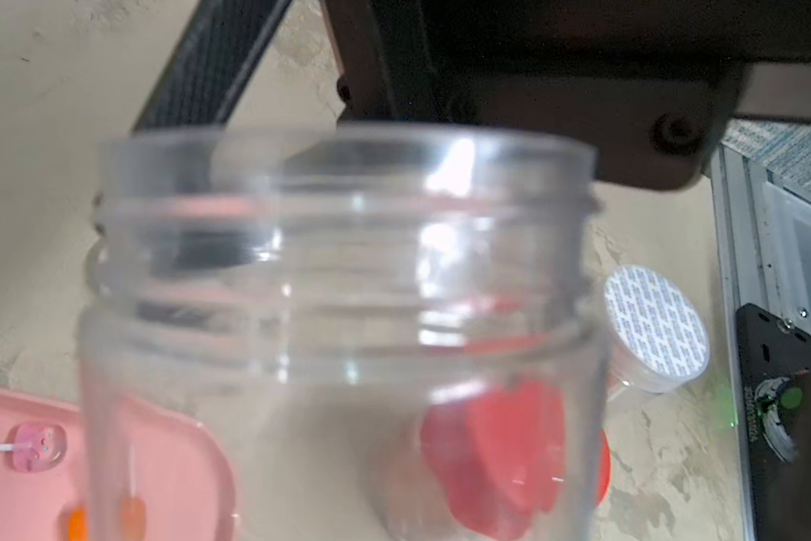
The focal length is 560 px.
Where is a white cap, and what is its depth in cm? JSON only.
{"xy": [662, 342], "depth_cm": 23.8}
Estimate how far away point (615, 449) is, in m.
0.353
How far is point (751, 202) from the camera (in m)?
0.537
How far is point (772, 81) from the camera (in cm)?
9.1
